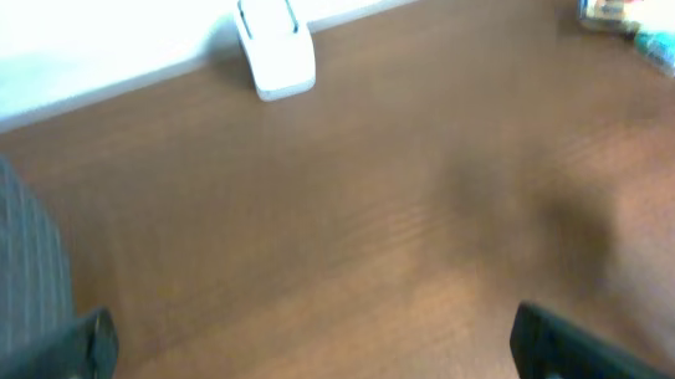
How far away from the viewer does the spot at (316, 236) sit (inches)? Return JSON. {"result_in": 17.2}
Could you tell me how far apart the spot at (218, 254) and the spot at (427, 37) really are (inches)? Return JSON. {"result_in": 18.4}
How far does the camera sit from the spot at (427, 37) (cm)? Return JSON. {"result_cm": 64.8}
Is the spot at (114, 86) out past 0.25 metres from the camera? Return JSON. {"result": true}
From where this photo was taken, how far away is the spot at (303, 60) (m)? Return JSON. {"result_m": 0.557}
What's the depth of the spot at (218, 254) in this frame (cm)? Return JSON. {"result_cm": 42.4}
